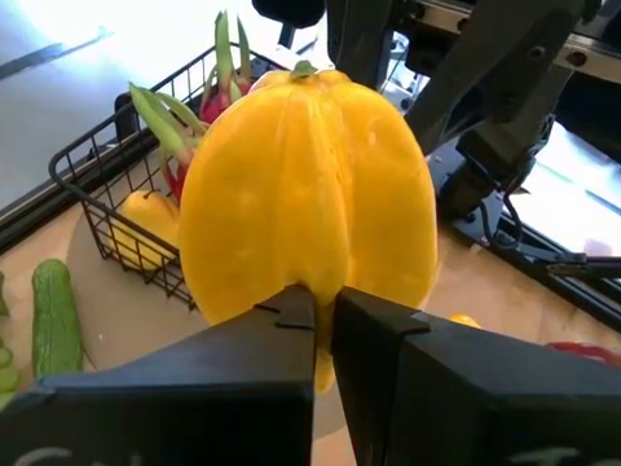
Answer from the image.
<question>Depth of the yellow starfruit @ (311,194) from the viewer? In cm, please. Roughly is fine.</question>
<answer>Somewhere near 10 cm.</answer>
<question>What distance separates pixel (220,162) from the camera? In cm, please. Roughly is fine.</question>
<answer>Pixel (220,162) sits about 11 cm away.</answer>
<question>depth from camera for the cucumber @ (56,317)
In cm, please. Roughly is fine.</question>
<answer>Looks like 34 cm.</answer>
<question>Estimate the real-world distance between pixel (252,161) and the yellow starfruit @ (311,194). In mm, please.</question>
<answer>It comes to 19 mm.</answer>
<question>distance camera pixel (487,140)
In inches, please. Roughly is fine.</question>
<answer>Around 20 in.</answer>
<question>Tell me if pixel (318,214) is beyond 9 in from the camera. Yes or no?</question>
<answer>no</answer>
